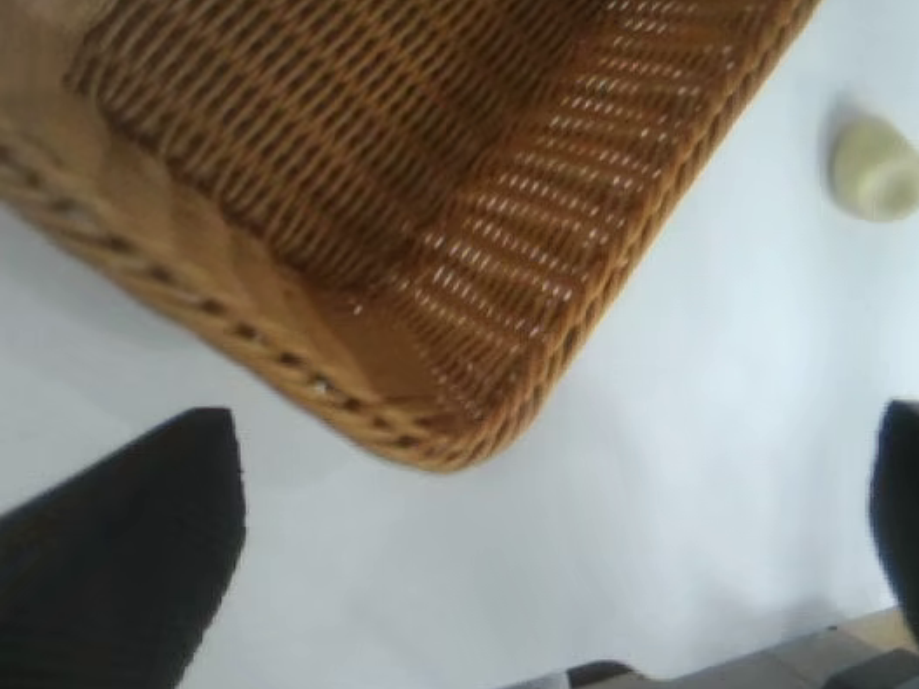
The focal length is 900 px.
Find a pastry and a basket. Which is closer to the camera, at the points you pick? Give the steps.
Pastry: pixel (879, 170), depth ≈ 49.0 cm
Basket: pixel (576, 321), depth ≈ 27.9 cm
Compare the depths: 27.9 < 49.0
Closer to the camera: basket
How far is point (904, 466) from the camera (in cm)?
11.5
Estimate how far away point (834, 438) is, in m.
0.540
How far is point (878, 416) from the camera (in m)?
0.565
